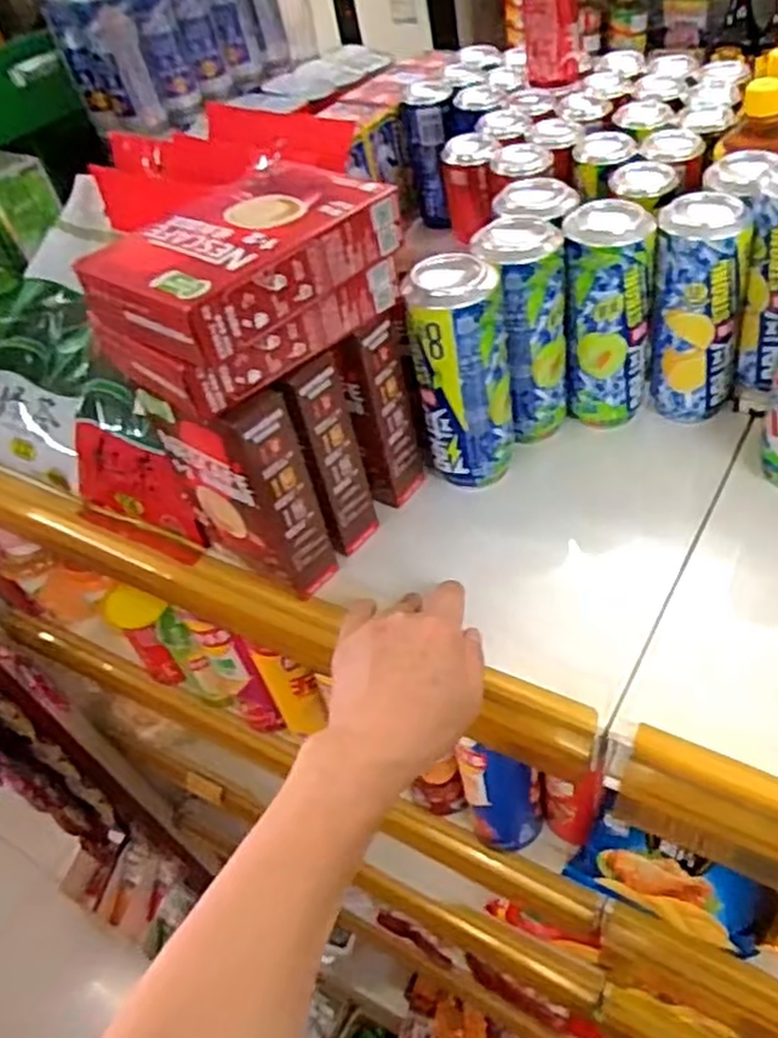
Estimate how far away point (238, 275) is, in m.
0.419
